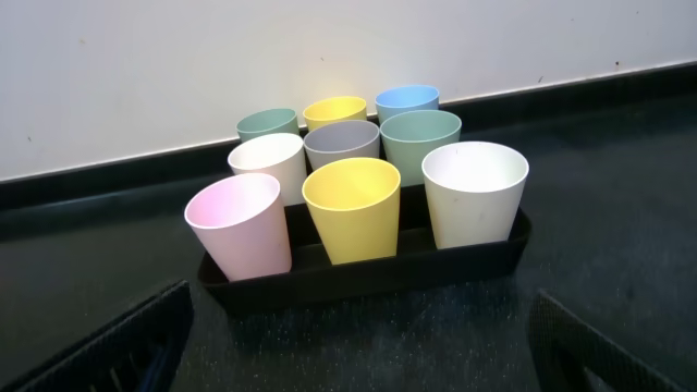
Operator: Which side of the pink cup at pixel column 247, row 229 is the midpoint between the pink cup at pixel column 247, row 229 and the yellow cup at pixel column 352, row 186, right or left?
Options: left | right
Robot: right
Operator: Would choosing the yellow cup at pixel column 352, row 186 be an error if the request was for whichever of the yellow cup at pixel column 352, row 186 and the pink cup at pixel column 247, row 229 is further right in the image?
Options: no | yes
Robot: no
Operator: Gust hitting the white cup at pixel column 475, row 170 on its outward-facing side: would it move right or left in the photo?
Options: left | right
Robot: left
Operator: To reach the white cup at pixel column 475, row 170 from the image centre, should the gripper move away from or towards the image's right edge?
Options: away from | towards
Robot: towards
